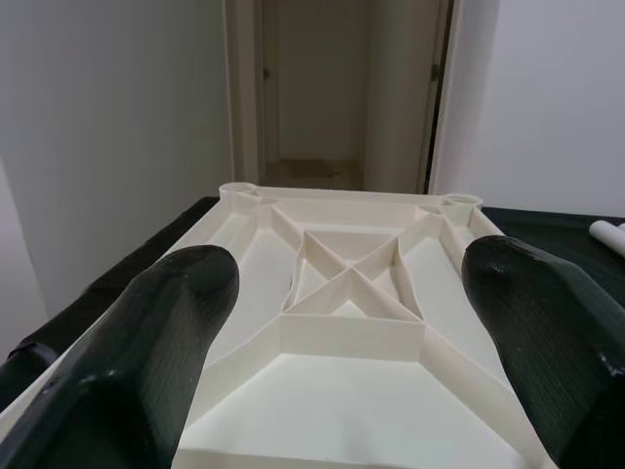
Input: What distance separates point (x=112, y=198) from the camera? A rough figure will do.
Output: Relative to the camera, point (x=112, y=198) sits at a depth of 823 mm.
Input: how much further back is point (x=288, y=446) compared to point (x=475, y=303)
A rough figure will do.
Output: Subtracting the depth of point (x=475, y=303) from that of point (x=288, y=446) gives 93 mm.
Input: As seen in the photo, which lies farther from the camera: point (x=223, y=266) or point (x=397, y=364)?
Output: Measured from the camera, the farther of point (x=223, y=266) and point (x=397, y=364) is point (x=397, y=364).
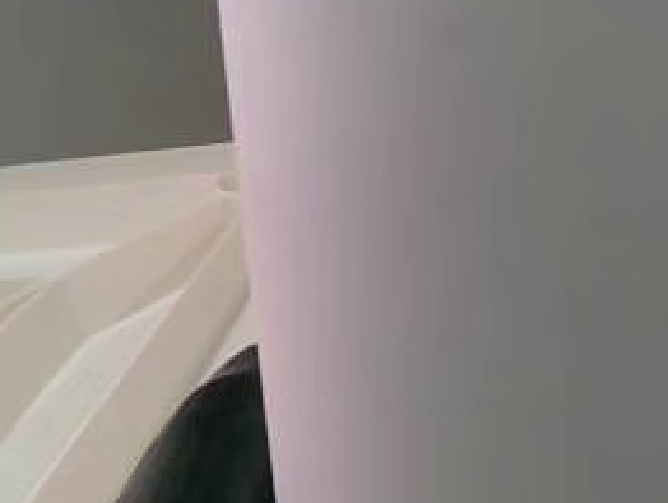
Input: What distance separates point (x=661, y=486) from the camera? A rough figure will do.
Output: Relative to the camera, point (x=661, y=486) sits at a depth of 54 mm.
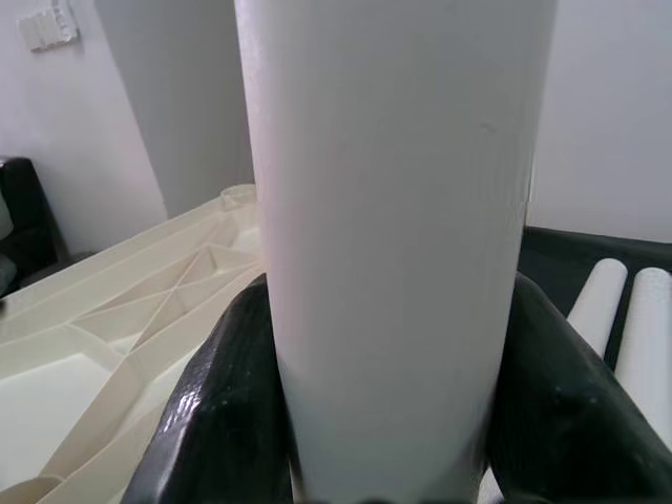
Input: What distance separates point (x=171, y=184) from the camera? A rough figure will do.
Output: Relative to the camera, point (x=171, y=184) sits at a depth of 812 mm.
